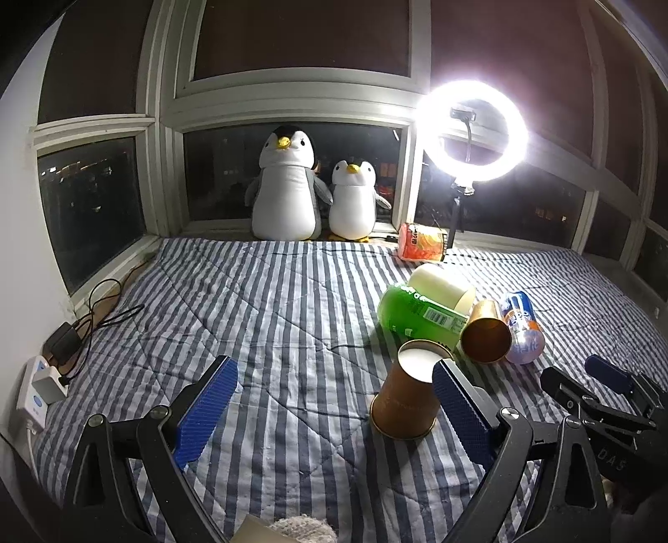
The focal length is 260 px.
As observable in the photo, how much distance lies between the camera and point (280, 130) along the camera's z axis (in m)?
0.520

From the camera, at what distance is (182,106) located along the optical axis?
0.482 metres

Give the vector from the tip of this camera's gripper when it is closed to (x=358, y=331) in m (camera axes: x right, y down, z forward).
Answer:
(0.033, 0.033, 0.232)

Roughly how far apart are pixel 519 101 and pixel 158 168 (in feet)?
3.642

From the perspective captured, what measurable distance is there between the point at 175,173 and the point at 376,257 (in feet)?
2.082

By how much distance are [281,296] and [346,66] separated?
0.599m

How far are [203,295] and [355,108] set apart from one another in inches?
21.71

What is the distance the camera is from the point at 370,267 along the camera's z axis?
52.6 cm

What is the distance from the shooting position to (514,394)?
0.833 ft

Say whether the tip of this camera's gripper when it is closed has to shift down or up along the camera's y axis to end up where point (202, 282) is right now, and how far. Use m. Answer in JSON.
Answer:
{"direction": "up", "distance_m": 0.039}

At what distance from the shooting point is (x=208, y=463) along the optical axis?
0.179 metres

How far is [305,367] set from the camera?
300 millimetres

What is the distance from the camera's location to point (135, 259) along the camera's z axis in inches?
20.80

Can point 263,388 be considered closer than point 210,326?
Yes

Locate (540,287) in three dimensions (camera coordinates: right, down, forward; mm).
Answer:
(517, 9, 495)

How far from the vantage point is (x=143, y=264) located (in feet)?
1.664

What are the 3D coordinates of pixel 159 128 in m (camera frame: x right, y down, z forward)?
(-0.501, -0.445, 0.502)

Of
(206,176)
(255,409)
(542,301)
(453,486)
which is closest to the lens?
(453,486)

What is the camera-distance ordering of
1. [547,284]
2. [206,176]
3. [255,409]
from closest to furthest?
[255,409]
[547,284]
[206,176]

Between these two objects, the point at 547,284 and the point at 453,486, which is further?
the point at 547,284

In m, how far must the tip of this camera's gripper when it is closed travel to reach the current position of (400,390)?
0.105

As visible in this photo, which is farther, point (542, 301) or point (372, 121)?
point (372, 121)

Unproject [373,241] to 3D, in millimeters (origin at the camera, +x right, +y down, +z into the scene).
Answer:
(103, -118, 692)

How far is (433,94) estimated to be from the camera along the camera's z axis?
42.3cm

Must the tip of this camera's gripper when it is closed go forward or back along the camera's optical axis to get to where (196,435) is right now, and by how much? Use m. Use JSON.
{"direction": "back", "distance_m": 0.061}

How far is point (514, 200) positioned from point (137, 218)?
1233 mm

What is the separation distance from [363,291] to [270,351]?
0.664 feet
